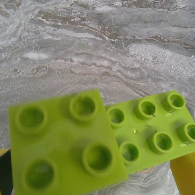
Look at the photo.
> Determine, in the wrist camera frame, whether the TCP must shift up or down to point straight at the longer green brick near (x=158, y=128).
up
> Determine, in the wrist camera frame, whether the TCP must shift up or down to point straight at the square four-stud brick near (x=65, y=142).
up
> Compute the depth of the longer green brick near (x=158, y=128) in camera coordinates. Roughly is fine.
73 millimeters
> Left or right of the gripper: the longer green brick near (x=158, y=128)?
right
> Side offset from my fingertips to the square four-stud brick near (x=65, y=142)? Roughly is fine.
left 9 millimeters
